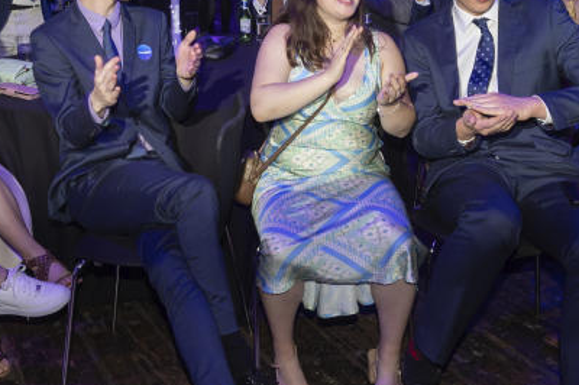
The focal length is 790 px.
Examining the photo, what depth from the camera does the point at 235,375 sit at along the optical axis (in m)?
2.36

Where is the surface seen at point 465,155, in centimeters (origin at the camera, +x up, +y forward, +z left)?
(12, 258, -57)

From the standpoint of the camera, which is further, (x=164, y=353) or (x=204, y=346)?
(x=164, y=353)

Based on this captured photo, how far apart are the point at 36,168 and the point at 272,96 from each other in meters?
1.00

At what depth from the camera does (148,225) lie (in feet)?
7.99

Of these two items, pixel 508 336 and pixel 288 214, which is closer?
pixel 288 214

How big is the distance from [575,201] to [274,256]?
897mm

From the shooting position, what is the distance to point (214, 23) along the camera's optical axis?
8983mm

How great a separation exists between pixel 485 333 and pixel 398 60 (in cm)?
109

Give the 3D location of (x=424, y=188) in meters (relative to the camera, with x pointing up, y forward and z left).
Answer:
(0.02, 2.65, -0.45)

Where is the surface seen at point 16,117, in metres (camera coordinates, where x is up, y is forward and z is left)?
(0.27, 2.82, 0.98)

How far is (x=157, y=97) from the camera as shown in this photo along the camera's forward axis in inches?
107

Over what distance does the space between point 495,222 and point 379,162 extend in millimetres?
508

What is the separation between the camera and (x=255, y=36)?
420 centimetres

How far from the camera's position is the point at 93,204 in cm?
250

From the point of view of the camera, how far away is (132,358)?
2.86 m

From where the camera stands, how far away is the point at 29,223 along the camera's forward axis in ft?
9.30

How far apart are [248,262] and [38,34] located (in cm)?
113

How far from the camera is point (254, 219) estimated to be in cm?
261

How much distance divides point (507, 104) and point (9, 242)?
1.69 m
